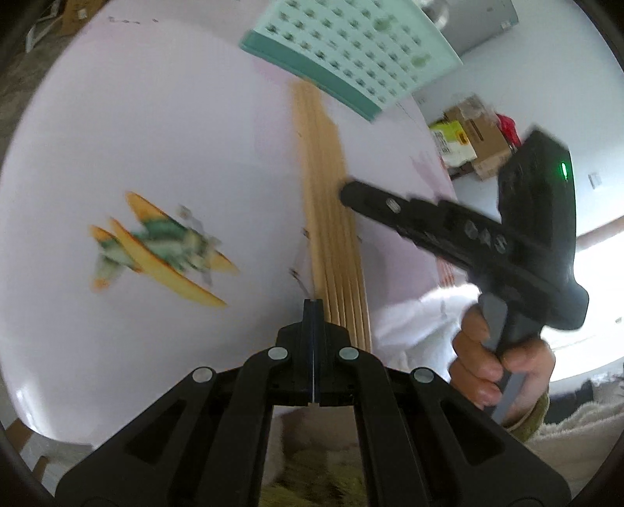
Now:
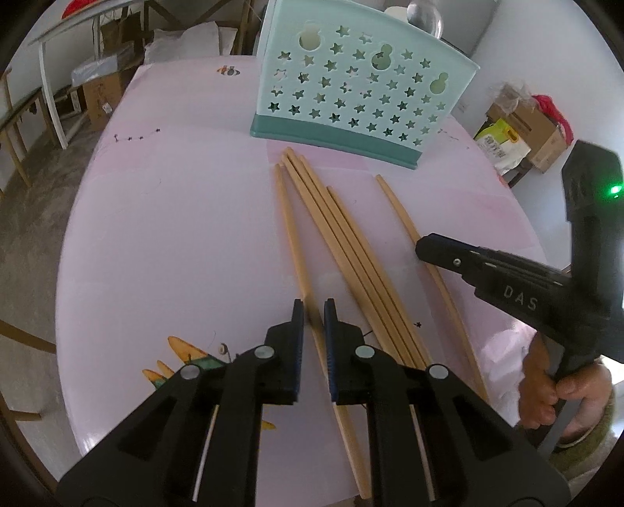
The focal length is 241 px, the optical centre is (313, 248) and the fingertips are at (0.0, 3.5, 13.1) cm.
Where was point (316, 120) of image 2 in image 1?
[303, 52]
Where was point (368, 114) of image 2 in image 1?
[350, 62]
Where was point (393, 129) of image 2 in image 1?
[366, 82]
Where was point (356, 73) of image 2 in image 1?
[356, 26]
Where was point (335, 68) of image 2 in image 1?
[340, 16]
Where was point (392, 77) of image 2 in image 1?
[384, 40]
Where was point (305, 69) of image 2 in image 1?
[315, 7]
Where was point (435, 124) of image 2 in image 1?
[403, 91]
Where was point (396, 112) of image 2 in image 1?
[375, 69]
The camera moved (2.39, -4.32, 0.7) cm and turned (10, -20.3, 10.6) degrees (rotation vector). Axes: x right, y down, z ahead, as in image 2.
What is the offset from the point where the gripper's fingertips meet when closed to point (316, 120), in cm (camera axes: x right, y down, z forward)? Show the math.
In image 1: (303, 52)
Lens distortion: too large to triangulate
Depth ≈ 20.3 cm
Right of the camera ≈ 0.2 cm
Down from the camera ≈ -12.0 cm
Offset = (right, down, depth) - fingertips = (0.2, -12.0, 20.3) - (0.0, 3.5, 13.1) = (0.2, -15.5, 7.2) cm
Is that point where the fingertips would close? no
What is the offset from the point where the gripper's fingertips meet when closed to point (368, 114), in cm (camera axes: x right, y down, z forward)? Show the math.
In image 1: (350, 62)
Lens distortion: too large to triangulate
Depth ≈ 19.8 cm
Right of the camera ≈ 5.2 cm
Down from the camera ≈ -12.7 cm
Offset = (right, down, depth) - fingertips = (5.2, -12.7, 19.8) - (0.0, 3.5, 13.1) = (5.2, -16.2, 6.7) cm
Is that point where the fingertips would close? no
